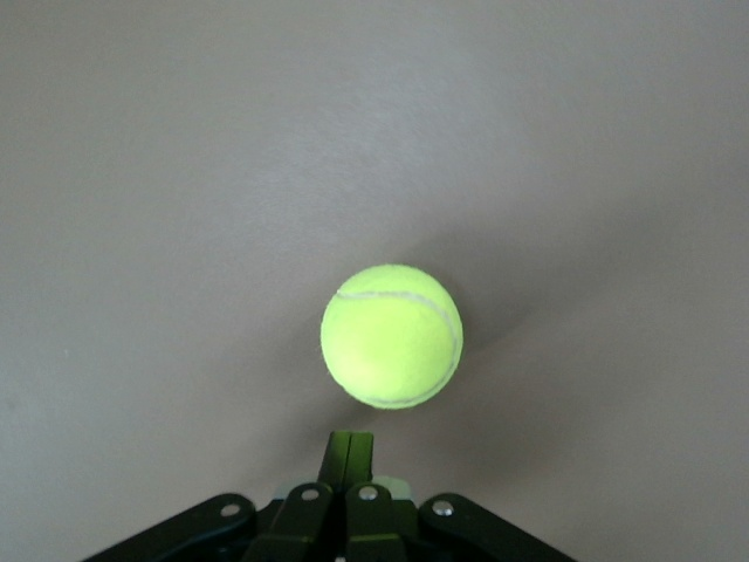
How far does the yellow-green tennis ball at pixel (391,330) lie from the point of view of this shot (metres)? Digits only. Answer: 0.188
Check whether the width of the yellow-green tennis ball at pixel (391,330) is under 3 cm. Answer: No
